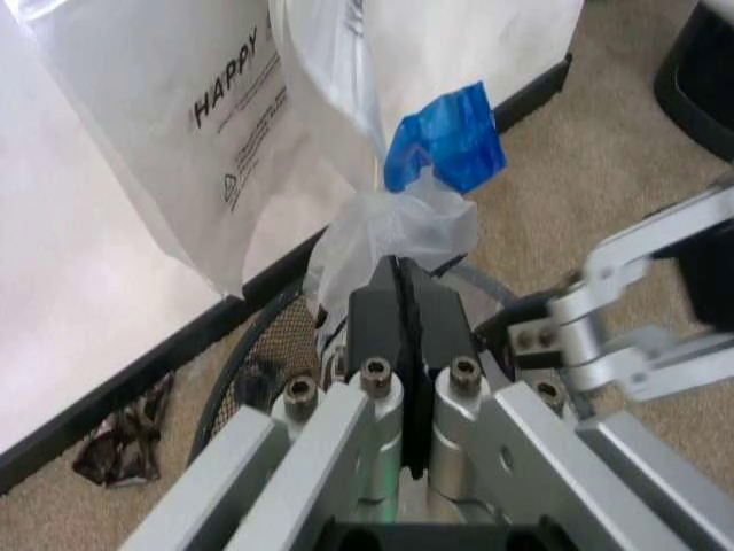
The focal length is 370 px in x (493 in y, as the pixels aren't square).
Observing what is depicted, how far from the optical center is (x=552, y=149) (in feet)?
2.062

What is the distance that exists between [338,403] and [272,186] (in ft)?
1.034

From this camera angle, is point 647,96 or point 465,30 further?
point 647,96

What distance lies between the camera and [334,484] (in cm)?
6.6

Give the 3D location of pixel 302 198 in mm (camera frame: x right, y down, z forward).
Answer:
(-78, -72, 461)

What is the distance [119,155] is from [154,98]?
3.2cm

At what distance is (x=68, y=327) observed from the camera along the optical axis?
1.217 ft

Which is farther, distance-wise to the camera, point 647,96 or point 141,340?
point 647,96

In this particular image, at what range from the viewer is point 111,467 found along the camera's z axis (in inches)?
17.70

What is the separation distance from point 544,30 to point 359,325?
1.948ft

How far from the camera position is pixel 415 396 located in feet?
0.320

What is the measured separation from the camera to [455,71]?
1.600ft

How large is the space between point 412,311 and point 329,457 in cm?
5.7

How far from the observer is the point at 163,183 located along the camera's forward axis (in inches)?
9.21

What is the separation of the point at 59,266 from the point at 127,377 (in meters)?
0.160

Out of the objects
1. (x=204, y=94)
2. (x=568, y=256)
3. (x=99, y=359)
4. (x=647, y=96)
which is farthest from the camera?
(x=647, y=96)

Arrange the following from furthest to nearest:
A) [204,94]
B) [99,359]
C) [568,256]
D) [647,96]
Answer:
[647,96]
[568,256]
[99,359]
[204,94]

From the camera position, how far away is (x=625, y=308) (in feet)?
1.684

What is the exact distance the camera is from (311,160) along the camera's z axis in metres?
0.422

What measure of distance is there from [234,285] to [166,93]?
134 millimetres

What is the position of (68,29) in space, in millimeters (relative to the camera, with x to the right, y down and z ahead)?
(-135, -84, 168)

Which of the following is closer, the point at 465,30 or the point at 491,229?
the point at 465,30

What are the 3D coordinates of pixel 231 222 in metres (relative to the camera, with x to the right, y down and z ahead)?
(-0.113, -0.034, 0.312)
